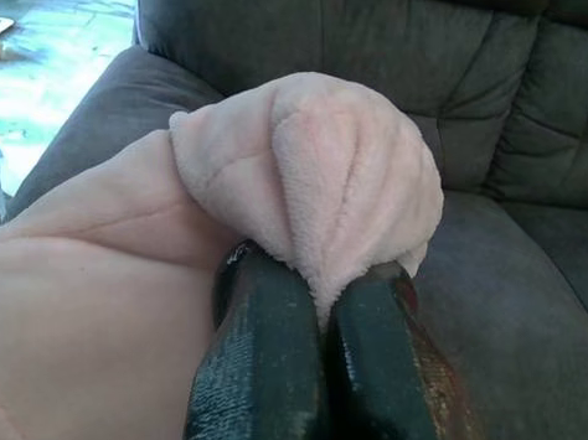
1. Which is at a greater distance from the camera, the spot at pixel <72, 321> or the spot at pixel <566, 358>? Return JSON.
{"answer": "spot at pixel <566, 358>"}
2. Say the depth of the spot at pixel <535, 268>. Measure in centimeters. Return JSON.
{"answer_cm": 79.1}
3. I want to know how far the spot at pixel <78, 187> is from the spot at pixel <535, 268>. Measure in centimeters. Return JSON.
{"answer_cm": 79.8}
